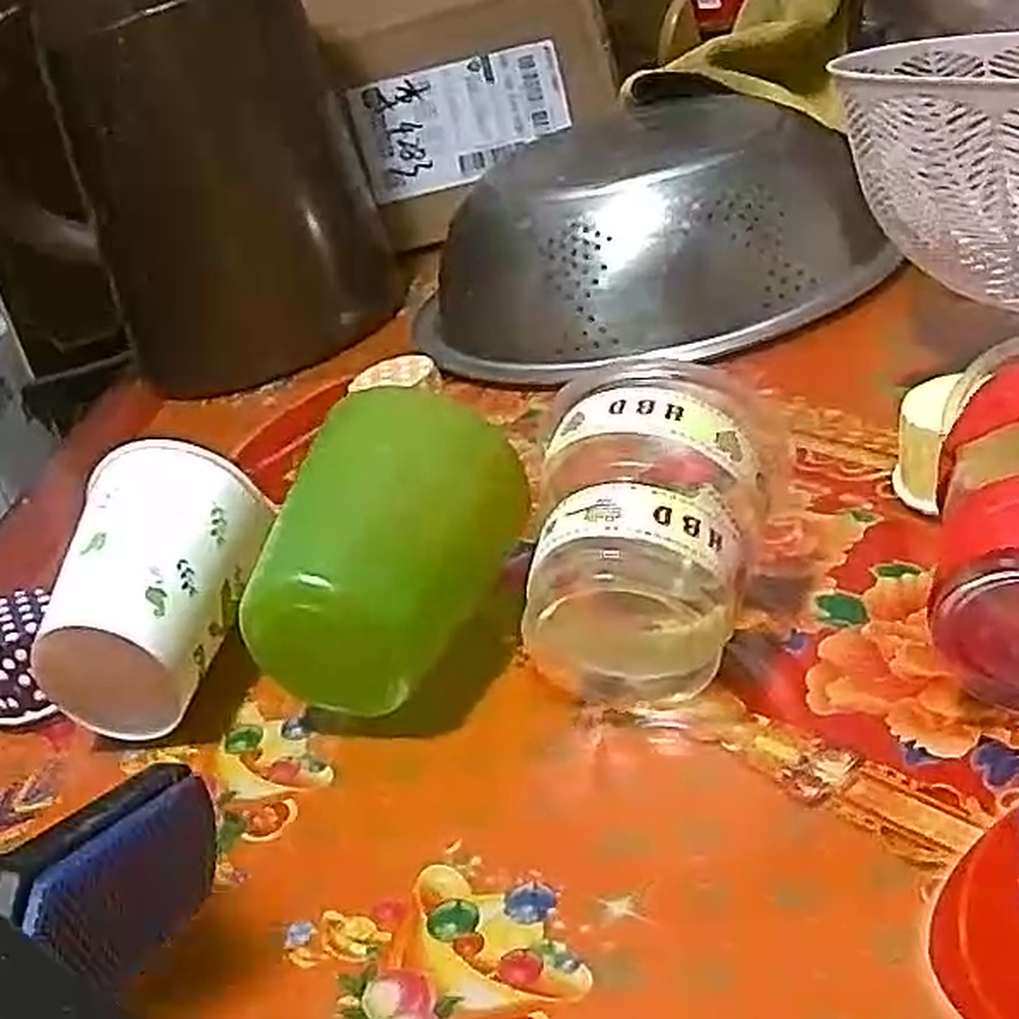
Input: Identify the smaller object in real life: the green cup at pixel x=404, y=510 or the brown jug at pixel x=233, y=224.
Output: the green cup
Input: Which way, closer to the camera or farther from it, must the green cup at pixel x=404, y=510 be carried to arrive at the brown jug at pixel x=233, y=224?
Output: farther
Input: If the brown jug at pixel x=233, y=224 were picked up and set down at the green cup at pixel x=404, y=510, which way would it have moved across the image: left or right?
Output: right
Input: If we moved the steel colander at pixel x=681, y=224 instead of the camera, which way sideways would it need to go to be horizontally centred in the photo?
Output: left
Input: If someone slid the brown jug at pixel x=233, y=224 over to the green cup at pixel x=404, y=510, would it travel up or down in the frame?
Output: down
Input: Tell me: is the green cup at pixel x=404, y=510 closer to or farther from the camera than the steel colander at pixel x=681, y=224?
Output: closer
